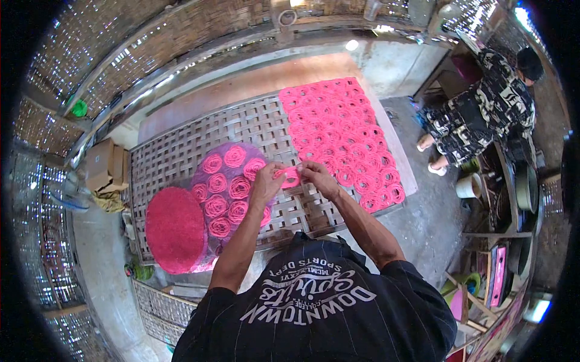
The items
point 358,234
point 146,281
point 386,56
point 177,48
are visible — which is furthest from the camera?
point 146,281

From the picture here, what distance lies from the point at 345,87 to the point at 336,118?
0.16 meters

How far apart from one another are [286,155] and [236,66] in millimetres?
502

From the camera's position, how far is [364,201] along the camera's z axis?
23.85 inches

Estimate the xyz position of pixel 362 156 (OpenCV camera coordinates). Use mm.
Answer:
(259, -80, 632)

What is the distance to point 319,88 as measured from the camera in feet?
2.26

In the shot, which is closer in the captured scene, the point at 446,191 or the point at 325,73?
the point at 325,73

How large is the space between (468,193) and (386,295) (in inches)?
62.13

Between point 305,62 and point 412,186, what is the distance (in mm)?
706

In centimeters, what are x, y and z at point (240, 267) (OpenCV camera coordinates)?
(-11.5, 20.3, 37.7)

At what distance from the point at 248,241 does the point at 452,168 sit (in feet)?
5.98

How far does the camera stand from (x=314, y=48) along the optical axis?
0.76 metres

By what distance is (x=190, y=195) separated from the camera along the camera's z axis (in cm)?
62.7

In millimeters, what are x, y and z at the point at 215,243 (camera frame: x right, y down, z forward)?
(-266, 231, 591)

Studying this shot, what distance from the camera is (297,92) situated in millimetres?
686

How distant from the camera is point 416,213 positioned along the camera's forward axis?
1190 mm

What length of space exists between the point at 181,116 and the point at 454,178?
204.1cm

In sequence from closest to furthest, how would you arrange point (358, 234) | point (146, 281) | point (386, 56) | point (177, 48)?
point (358, 234) < point (177, 48) < point (386, 56) < point (146, 281)

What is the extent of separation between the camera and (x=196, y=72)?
69.9 centimetres

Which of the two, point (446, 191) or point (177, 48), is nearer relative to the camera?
point (177, 48)

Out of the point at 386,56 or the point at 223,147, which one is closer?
the point at 223,147

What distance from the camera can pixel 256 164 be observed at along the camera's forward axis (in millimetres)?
642

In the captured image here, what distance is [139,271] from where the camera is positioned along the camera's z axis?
976 mm
